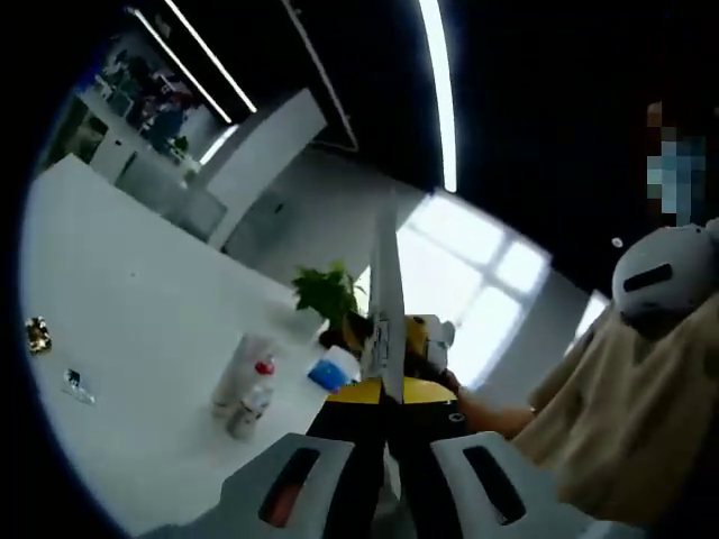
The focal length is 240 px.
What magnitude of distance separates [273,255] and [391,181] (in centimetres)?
179.3

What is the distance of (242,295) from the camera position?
85.7 cm

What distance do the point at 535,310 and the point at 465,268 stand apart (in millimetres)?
925

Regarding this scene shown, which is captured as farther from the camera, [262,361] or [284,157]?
[284,157]

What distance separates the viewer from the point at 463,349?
2.209m

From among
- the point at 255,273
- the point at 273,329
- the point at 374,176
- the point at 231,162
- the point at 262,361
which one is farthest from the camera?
the point at 374,176

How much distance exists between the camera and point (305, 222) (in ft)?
9.458

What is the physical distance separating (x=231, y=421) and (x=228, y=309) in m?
0.493

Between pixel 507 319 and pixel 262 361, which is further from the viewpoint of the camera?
pixel 507 319

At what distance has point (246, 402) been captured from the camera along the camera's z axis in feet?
0.906

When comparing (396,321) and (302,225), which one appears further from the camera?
(302,225)

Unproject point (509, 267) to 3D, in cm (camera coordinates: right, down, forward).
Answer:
(139.2, -9.6, 238.2)

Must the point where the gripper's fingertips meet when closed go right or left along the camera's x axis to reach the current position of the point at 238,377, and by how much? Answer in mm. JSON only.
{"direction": "left", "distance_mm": 219}

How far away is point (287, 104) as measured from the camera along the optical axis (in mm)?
2029

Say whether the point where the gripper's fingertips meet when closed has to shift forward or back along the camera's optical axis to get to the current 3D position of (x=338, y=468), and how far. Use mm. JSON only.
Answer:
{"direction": "back", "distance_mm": 78}

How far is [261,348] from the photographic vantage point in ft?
1.040

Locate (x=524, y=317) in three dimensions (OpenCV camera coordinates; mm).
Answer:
(1492, 433, 2197)

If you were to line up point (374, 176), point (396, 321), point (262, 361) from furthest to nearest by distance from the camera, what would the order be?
point (374, 176)
point (262, 361)
point (396, 321)

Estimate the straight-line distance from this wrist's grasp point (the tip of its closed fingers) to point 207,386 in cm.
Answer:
41.5

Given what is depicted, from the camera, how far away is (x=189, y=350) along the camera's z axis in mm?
354

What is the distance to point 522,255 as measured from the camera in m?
2.396

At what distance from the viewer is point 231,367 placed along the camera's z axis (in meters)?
0.282

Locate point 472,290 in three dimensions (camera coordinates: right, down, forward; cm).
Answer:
(92.7, 14.4, 237.5)

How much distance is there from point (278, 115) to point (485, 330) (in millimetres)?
3265

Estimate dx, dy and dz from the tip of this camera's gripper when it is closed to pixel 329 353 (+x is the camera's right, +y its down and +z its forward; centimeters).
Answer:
(-18.2, 21.1, 64.6)

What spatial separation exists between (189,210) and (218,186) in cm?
90.5

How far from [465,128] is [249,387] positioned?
8.411 ft
